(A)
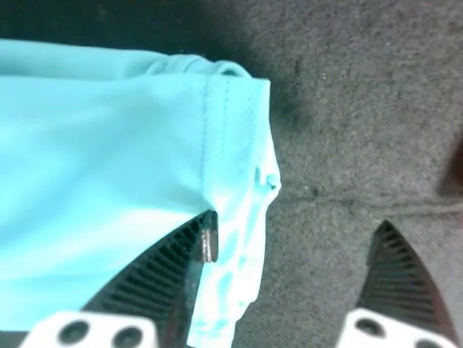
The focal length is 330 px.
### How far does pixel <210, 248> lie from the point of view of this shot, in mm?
Roughly 123 millimeters.

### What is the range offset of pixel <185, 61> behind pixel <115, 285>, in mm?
Roughly 41 millimeters.

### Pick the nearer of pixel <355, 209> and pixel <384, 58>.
Pixel <384, 58>.

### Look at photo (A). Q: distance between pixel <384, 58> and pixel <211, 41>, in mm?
Roughly 73 millimeters.

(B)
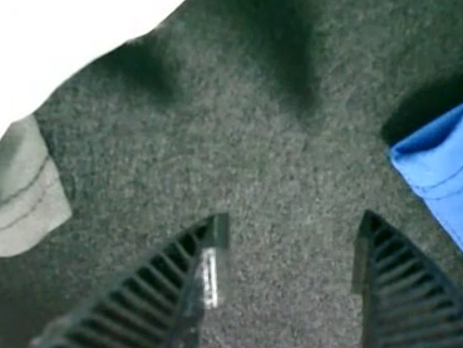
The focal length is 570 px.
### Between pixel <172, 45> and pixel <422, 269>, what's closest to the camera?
Pixel <422, 269>.

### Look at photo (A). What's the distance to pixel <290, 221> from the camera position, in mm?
Roughly 176 millimeters.

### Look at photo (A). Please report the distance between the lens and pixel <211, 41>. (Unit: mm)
Roughly 140 millimeters.

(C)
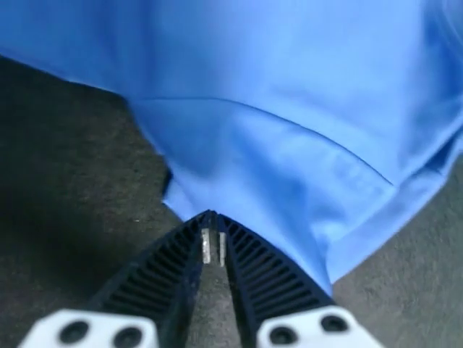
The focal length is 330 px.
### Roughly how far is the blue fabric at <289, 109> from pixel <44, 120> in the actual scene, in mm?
Roughly 125 millimeters.

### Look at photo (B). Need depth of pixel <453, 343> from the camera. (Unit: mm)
Roughly 89 millimeters.

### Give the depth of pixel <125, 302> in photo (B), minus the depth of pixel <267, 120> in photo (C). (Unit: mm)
-70 millimeters.

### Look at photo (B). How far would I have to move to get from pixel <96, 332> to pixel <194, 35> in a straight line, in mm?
Roughly 95 millimeters.

